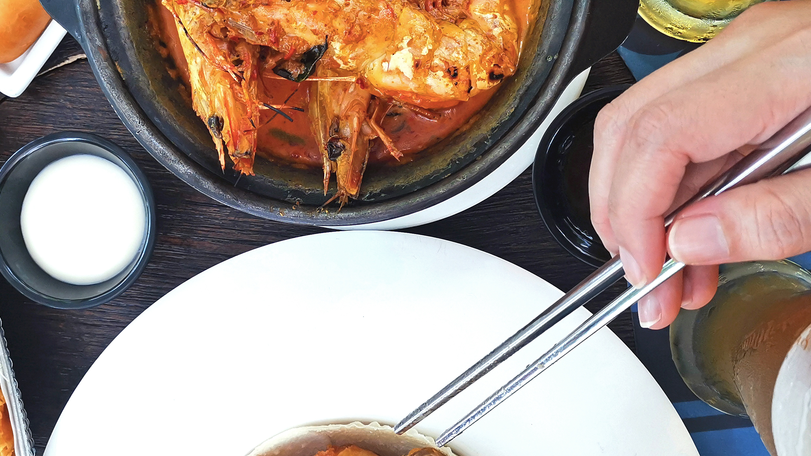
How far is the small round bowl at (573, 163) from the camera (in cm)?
39.3
